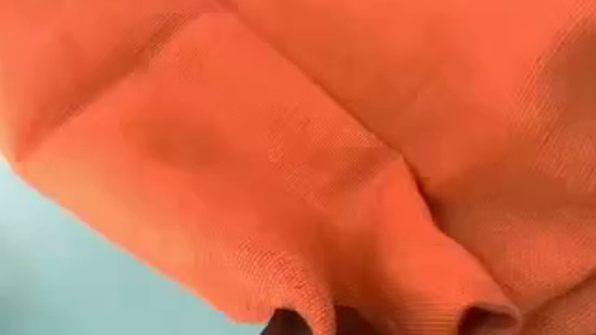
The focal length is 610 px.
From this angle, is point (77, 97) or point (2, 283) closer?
point (77, 97)

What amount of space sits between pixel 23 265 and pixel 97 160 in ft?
0.413

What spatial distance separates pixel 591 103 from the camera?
117 mm

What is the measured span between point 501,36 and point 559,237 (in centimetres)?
4.1

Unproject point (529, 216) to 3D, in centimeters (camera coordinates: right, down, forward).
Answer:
(4.5, 1.0, 12.3)

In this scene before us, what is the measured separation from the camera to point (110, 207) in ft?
0.460

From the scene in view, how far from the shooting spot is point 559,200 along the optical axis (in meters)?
0.120

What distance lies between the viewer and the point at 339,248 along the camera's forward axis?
12.3 centimetres

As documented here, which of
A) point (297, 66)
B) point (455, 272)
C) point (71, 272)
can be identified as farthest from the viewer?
point (71, 272)

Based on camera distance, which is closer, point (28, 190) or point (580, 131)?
point (580, 131)

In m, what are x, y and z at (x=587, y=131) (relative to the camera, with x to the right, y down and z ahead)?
(0.053, -0.006, 0.117)

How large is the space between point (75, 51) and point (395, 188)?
0.315ft

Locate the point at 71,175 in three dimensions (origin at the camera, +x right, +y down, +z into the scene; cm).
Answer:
(-5.8, 0.2, 14.9)

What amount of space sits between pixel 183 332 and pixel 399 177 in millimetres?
91

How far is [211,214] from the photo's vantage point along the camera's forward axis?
0.126 meters

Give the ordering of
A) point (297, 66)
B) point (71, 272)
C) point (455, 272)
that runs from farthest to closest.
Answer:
1. point (71, 272)
2. point (297, 66)
3. point (455, 272)

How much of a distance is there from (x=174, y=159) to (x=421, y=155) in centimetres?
5.7

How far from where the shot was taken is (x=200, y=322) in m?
0.180

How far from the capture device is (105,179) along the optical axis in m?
0.143

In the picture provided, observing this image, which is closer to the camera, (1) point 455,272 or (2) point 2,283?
(1) point 455,272

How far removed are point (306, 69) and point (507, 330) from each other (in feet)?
0.265

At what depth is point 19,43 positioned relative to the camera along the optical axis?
0.168 m

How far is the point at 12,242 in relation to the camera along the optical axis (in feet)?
0.814
